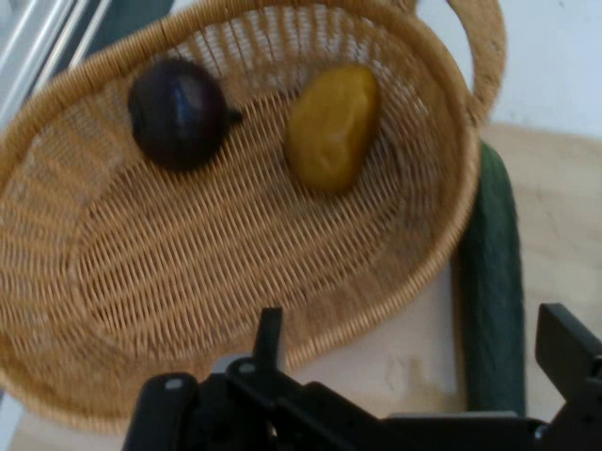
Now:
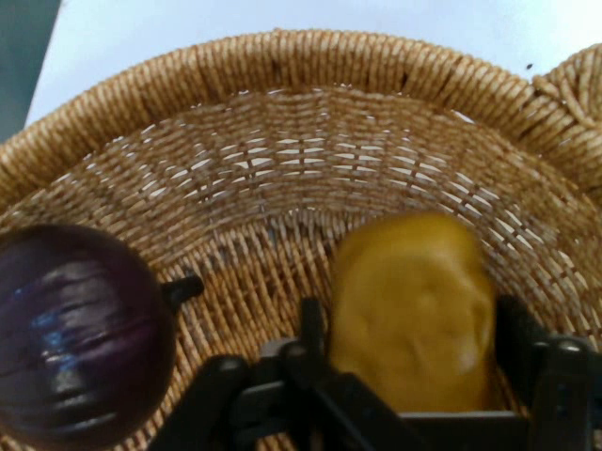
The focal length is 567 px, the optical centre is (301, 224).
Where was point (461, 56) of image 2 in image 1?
out of view
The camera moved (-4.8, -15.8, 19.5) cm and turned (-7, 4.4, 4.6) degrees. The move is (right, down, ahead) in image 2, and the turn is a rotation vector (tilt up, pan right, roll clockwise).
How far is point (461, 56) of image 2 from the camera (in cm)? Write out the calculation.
In image 1: out of view, so can't triangulate
Depth by eye: about 16.9 cm
